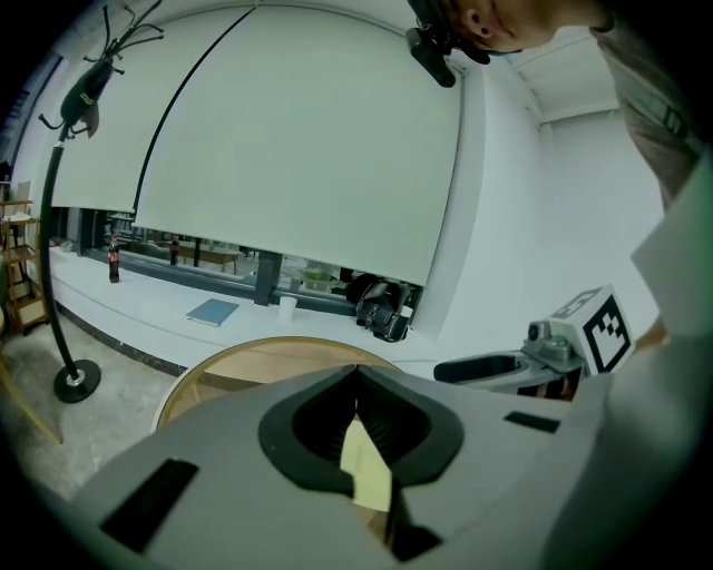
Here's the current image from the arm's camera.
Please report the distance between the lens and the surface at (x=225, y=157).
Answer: approx. 0.544 m
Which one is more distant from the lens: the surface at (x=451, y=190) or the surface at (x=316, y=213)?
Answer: the surface at (x=451, y=190)
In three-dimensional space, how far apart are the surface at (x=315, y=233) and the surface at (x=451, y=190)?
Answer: approx. 0.888 m
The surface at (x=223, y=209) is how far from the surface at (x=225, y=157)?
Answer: approx. 0.253 m
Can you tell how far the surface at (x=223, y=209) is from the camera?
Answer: approx. 0.609 m
